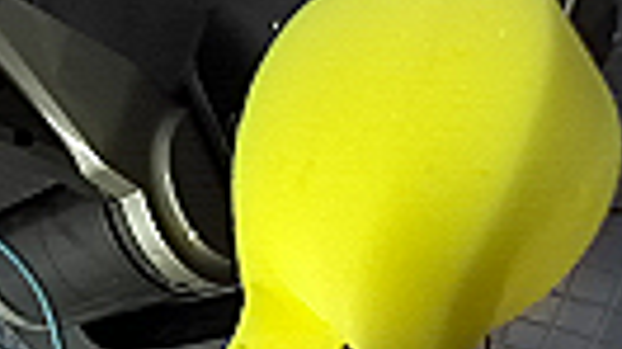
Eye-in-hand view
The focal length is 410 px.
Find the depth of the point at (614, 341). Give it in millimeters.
560 mm.

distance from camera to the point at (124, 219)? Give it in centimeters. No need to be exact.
22 cm.

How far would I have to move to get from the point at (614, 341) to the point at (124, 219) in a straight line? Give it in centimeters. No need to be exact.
65 cm.

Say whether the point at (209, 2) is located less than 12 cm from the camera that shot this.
No.

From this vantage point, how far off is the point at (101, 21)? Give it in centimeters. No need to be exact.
37 cm.

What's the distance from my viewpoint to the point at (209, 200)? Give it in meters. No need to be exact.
0.24 m.

